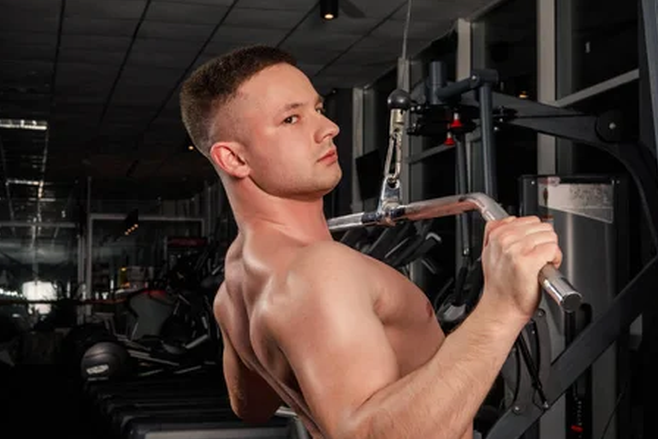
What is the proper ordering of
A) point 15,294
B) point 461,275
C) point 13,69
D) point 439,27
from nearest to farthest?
1. point 461,275
2. point 439,27
3. point 13,69
4. point 15,294

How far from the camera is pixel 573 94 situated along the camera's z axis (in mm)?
5281

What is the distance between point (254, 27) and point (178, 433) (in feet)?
9.55

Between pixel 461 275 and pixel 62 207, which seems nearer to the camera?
pixel 461 275

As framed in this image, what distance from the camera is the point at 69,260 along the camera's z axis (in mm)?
15168

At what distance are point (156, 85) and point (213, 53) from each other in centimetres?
137

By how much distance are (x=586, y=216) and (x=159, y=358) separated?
16.0 feet

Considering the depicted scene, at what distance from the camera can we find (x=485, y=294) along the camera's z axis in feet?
3.71

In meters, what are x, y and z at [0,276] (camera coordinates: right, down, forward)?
(-4.88, 0.86, 14.51)

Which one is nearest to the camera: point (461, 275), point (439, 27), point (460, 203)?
point (460, 203)

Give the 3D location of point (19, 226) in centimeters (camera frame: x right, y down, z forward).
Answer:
(-464, 11, 1467)

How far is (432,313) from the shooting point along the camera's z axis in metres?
1.38

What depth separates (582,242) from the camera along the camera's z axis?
12.2 feet

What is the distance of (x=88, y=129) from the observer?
1056cm

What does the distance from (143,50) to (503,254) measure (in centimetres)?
639

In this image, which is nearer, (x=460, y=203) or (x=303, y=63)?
(x=460, y=203)

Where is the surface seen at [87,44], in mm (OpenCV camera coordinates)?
(-1719, -1244, 6975)

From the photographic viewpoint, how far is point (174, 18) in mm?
6271

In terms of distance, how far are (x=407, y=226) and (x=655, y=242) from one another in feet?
5.73

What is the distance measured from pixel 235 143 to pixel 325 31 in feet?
17.6

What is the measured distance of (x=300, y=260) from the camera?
4.05ft

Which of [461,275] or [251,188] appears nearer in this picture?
[251,188]

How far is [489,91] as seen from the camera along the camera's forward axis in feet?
11.1
